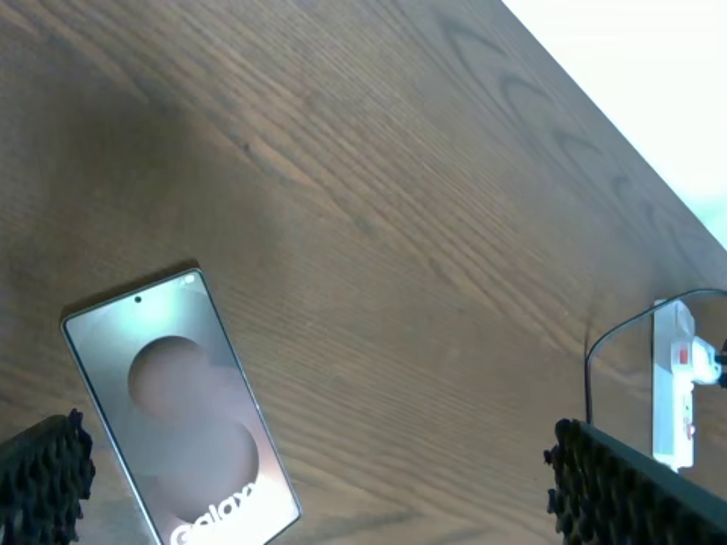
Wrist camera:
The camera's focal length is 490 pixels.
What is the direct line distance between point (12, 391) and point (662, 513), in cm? 25.3 centimeters
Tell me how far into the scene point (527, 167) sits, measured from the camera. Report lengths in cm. 53.0 centimeters
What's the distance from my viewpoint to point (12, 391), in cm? 21.7 centimeters
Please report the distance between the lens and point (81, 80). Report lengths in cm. 25.7 centimeters
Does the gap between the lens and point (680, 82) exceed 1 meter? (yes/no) No
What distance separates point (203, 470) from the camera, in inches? 10.5 inches
